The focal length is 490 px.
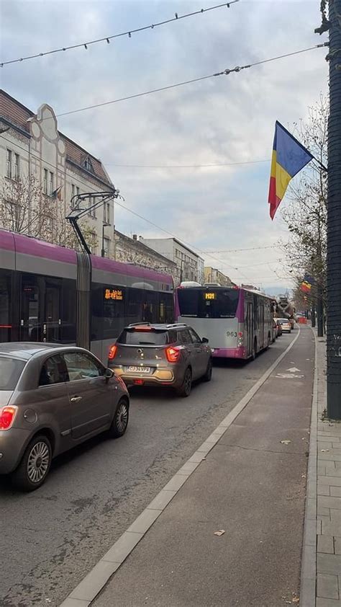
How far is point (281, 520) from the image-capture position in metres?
4.44

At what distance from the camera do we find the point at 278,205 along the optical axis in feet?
30.0

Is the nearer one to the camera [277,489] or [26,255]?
[277,489]

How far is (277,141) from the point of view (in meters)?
8.72

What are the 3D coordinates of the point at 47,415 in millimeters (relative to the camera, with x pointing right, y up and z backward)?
(-1324, -1207, -5312)

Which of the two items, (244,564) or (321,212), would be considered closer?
(244,564)

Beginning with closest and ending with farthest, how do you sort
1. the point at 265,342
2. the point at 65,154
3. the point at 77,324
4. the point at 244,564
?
the point at 244,564 → the point at 77,324 → the point at 265,342 → the point at 65,154

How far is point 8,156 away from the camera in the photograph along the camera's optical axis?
2903 centimetres

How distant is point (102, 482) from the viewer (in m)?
5.46

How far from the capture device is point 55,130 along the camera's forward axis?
114ft

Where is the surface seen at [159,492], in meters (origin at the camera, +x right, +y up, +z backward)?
(-0.12, -1.98, -5.18)

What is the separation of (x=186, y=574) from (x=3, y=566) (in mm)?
1346

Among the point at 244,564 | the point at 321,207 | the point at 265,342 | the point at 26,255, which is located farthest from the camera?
the point at 265,342

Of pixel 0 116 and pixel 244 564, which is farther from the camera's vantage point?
pixel 0 116

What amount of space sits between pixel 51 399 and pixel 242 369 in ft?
38.7

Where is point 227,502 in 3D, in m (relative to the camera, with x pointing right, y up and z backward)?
(0.57, -1.96, -4.87)

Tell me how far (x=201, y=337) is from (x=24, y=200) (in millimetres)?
12420

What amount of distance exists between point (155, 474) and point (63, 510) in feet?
4.49

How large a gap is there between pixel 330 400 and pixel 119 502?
4427 millimetres

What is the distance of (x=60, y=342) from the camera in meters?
11.3

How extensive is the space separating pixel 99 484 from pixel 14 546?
1.54 meters

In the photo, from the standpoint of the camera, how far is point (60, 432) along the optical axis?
5555 mm

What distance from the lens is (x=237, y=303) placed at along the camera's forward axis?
16531 millimetres
